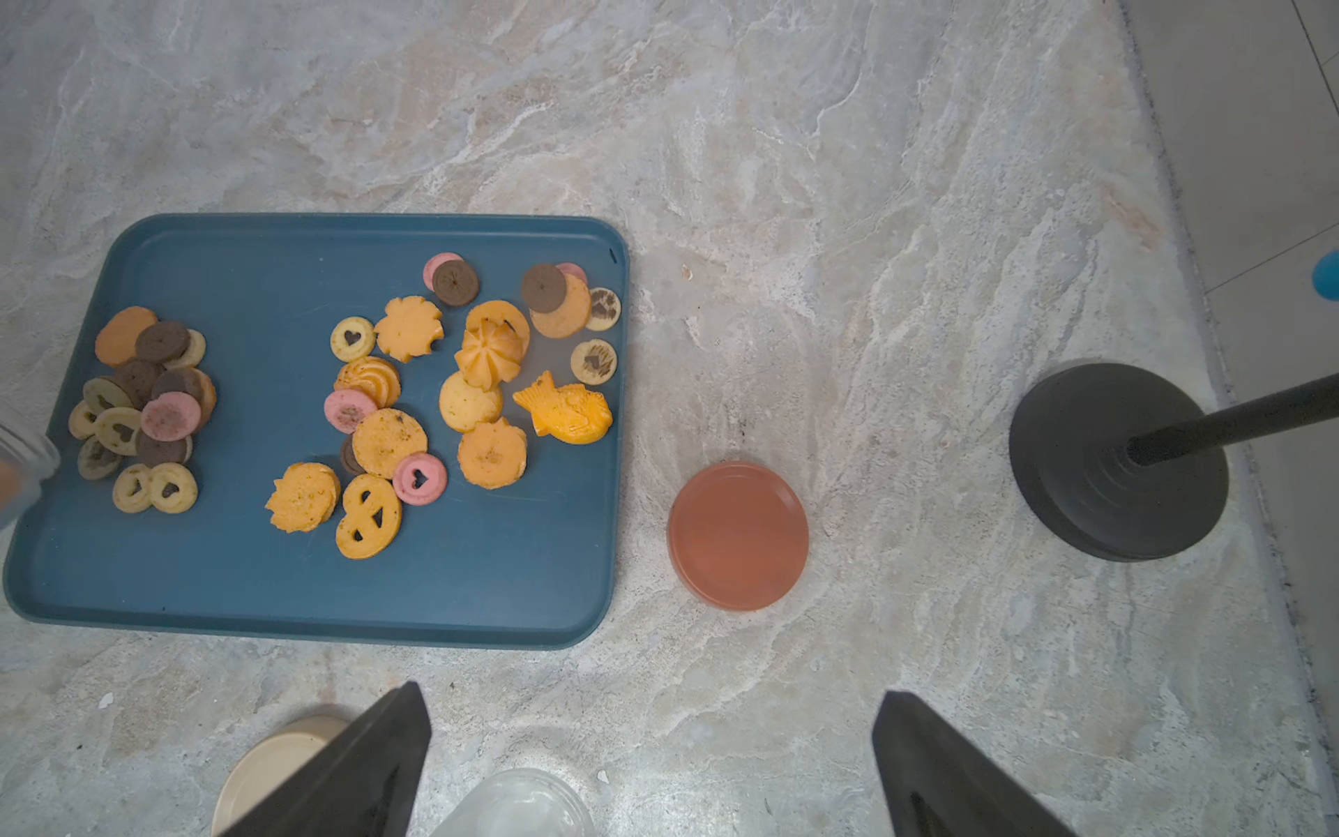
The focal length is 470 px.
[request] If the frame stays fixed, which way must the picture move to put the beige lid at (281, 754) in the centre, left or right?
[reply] right
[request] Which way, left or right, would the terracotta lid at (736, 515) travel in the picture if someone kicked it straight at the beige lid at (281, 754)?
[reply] left
